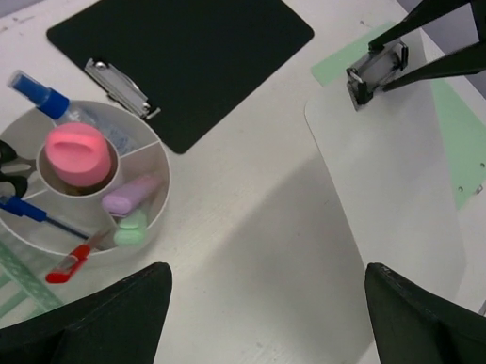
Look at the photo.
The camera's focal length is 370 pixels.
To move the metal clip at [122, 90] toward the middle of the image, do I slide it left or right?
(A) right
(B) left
A
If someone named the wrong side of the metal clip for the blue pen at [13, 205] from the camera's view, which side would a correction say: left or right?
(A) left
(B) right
A
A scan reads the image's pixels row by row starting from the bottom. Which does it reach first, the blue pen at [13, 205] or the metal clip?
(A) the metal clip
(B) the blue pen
B
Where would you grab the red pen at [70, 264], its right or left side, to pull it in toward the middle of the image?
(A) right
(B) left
A
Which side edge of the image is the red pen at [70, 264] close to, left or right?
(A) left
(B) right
A
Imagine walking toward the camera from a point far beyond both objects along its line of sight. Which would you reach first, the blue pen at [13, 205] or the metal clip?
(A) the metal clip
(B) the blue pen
A
